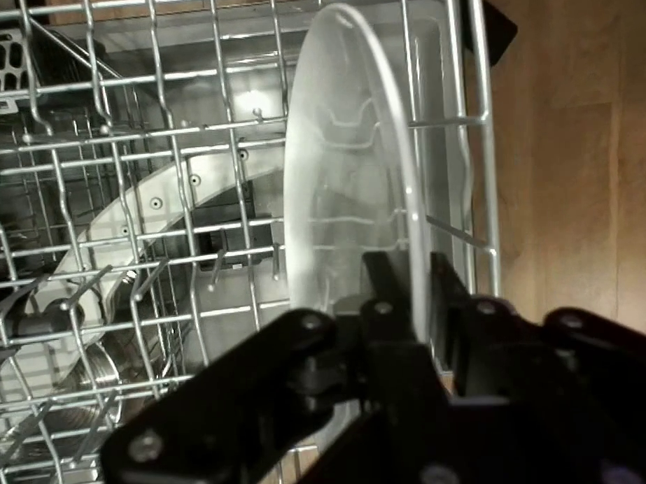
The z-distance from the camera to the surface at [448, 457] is 7 centimetres.
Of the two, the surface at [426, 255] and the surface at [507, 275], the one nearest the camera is the surface at [426, 255].
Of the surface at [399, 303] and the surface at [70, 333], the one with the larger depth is the surface at [70, 333].
